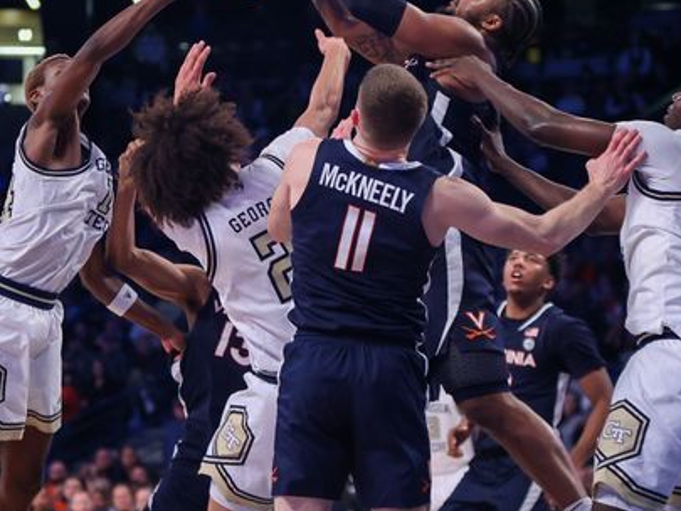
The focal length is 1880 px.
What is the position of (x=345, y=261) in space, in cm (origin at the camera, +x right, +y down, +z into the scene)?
(2, 2, 638)

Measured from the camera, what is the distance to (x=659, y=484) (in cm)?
663

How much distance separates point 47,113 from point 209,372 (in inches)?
50.0

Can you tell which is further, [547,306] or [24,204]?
[547,306]

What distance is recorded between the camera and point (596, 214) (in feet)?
21.4

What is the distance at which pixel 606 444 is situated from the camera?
265 inches

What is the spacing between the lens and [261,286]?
7.40m

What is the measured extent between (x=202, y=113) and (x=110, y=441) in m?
14.0

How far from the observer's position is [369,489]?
636cm

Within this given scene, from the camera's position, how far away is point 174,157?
24.1 ft

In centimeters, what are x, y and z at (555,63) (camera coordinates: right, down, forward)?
(283, -253, 2489)

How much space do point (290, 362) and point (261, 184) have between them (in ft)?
4.00

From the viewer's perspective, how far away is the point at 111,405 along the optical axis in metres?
21.2

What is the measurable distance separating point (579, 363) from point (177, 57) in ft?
63.0

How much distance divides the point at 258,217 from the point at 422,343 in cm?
82

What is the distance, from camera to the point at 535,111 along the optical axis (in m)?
6.97

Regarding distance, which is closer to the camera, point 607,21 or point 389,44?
point 389,44

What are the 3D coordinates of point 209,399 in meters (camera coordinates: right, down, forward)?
(-0.55, 0.60, 7.82)

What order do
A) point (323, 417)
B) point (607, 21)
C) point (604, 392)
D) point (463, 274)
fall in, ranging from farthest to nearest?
point (607, 21), point (604, 392), point (463, 274), point (323, 417)

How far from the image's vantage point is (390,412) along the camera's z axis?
634cm

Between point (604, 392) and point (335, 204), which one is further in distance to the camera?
point (604, 392)

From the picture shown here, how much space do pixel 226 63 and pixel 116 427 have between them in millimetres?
7352

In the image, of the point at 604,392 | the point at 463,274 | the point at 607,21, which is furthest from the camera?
the point at 607,21
